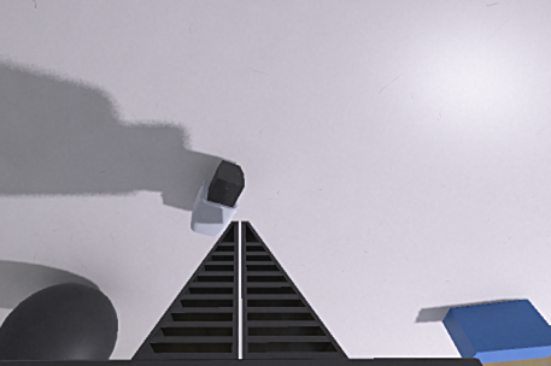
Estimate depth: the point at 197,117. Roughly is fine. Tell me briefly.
I'd estimate 4 inches.
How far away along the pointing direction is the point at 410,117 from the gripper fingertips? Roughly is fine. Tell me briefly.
I'd say 1 inch.
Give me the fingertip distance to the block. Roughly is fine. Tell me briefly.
About 9 inches from the block.
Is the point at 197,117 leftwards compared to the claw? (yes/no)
yes
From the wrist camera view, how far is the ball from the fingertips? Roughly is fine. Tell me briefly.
The gap is 5 inches.
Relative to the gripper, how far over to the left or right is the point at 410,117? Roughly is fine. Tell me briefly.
Maybe 3 inches right.
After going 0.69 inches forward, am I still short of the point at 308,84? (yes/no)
yes
